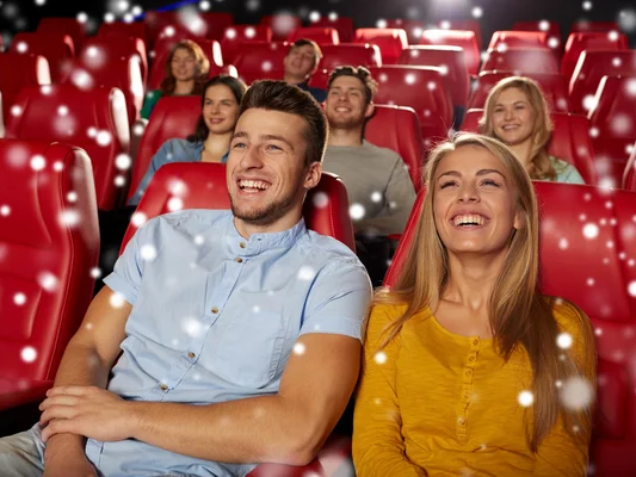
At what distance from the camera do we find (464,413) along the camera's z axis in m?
1.34

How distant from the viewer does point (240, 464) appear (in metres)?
1.35

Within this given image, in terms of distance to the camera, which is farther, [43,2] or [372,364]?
[43,2]

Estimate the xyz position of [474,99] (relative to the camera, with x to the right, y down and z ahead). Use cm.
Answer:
(82, -73, 428)

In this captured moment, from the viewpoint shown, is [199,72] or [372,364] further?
[199,72]

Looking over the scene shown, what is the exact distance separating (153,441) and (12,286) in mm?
553

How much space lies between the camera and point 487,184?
58.8 inches

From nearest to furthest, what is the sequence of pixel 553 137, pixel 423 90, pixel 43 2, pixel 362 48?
pixel 553 137, pixel 423 90, pixel 362 48, pixel 43 2

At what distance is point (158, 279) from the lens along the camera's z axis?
156 centimetres

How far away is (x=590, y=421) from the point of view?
133 centimetres

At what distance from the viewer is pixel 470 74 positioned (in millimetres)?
7484

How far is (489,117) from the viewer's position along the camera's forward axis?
9.96ft

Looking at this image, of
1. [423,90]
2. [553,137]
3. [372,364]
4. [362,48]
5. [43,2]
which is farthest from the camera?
[43,2]

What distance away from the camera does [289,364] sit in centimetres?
136

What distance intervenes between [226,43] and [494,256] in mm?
6665

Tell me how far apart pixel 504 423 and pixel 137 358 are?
674 millimetres

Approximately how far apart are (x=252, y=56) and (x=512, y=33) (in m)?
2.87

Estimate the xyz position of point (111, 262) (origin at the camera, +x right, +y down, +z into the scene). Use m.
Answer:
(-0.62, 0.07, 2.44)

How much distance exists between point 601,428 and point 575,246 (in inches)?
12.7

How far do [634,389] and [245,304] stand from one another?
695mm

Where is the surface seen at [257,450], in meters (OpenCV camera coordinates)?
(-0.10, 0.33, 1.28)

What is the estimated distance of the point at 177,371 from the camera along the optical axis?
1468 mm
